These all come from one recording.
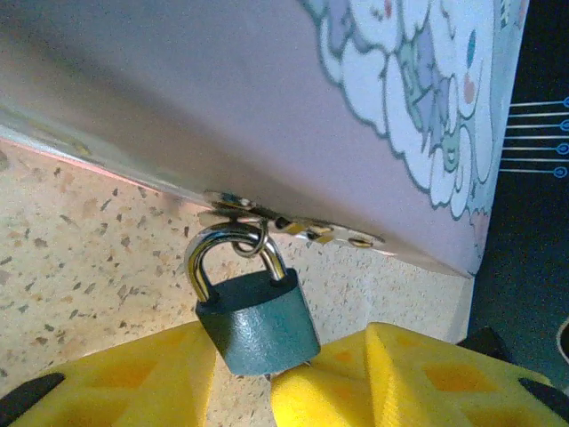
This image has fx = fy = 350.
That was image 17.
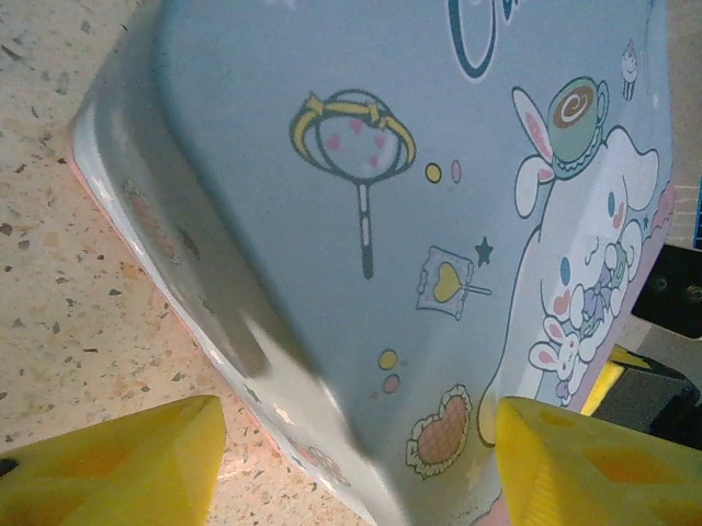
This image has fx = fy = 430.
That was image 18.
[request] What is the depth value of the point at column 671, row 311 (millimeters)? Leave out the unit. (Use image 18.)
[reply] 211
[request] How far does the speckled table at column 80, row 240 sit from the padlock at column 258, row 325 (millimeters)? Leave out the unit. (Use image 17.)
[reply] 50
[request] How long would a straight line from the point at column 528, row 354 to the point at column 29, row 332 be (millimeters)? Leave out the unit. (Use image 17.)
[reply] 684
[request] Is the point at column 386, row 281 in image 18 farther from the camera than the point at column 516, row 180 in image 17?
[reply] no
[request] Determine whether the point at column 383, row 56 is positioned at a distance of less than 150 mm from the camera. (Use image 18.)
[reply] yes
